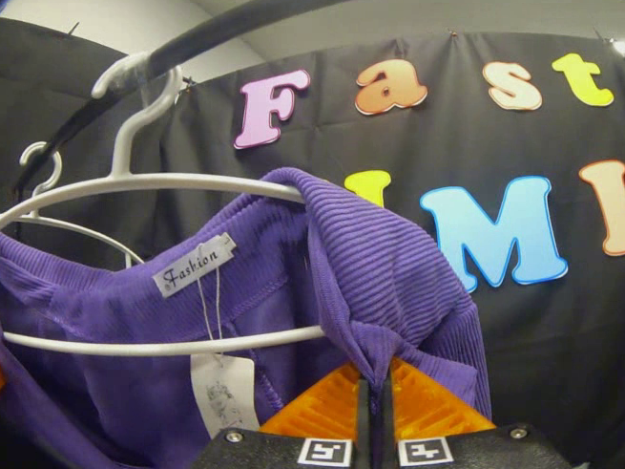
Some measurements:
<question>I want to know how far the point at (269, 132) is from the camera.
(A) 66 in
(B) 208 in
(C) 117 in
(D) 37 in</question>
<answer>(D) 37 in</answer>
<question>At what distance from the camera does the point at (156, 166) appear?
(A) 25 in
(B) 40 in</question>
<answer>(B) 40 in</answer>
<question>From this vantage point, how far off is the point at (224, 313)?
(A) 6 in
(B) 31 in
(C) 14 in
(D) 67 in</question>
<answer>(A) 6 in</answer>
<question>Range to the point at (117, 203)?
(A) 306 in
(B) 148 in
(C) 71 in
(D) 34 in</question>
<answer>(D) 34 in</answer>
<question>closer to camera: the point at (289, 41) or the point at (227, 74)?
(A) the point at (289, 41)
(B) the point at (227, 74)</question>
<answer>(B) the point at (227, 74)</answer>
